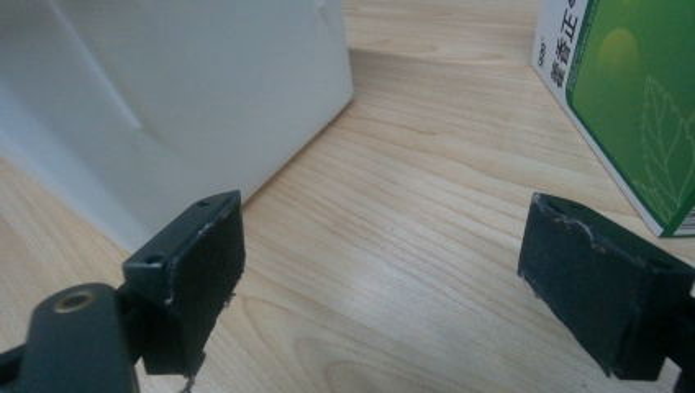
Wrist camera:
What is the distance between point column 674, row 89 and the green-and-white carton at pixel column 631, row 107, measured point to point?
roughly 0.8 inches
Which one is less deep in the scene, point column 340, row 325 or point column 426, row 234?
point column 340, row 325
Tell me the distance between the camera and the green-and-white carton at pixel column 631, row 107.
roughly 5.3 inches
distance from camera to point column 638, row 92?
roughly 5.2 inches
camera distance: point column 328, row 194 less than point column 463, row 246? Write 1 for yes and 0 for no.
0
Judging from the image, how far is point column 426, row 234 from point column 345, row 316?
roughly 1.9 inches
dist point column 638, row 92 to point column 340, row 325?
roughly 5.5 inches
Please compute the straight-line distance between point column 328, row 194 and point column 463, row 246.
roughly 2.7 inches
